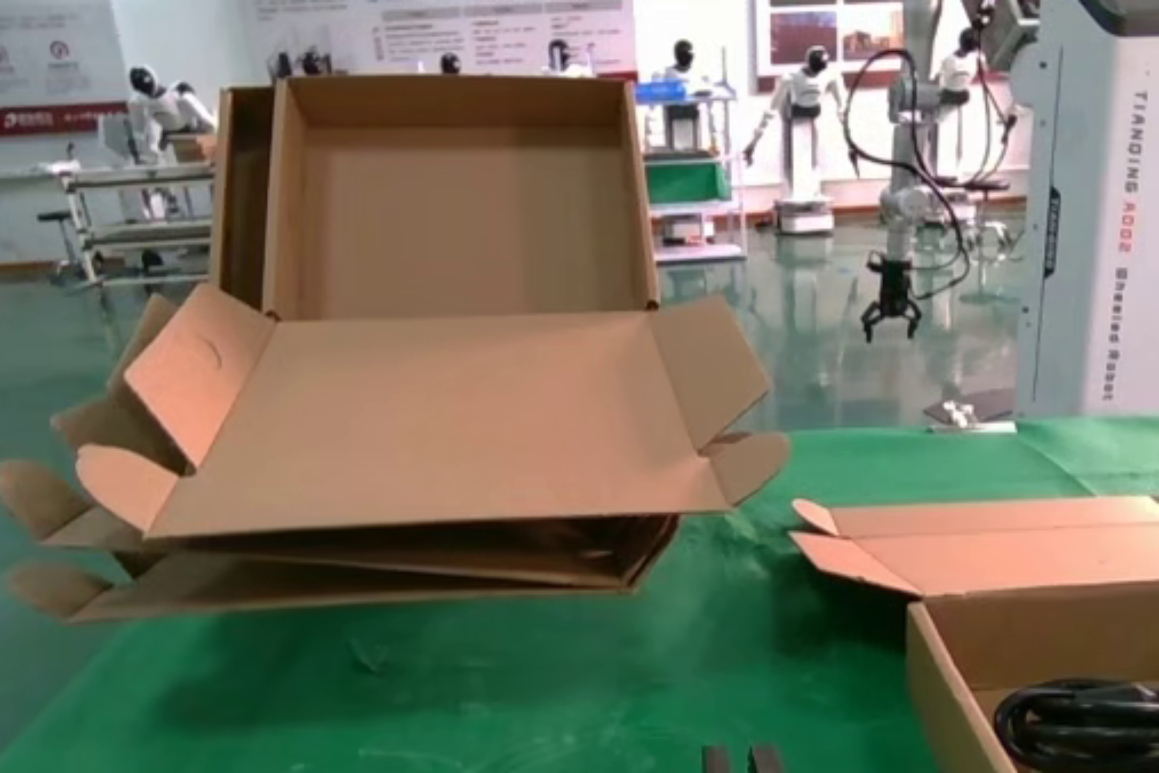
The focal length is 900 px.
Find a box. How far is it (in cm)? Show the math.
Pixel: (430, 193)
Endpoints: (270, 197), (645, 197)
Size in pixels = 645 - 270 = 375 px
Real size ≈ 24.4 cm
Depth = focal length × real size / size in pixels = 900 × 24.4 / 375 = 58.6 cm
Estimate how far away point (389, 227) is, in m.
0.62
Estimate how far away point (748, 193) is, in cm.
534.0
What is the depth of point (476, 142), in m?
0.66
